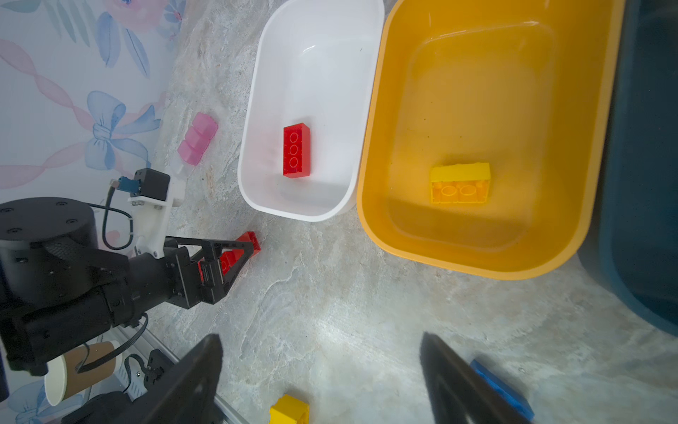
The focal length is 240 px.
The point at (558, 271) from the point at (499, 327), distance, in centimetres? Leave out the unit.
6.9
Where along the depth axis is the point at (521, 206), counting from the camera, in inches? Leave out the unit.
8.7
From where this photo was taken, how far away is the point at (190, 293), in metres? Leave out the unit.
0.262
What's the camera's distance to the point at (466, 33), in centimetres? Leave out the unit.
25.2
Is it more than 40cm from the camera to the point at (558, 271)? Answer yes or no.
No.
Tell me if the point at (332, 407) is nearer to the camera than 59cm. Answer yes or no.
Yes.
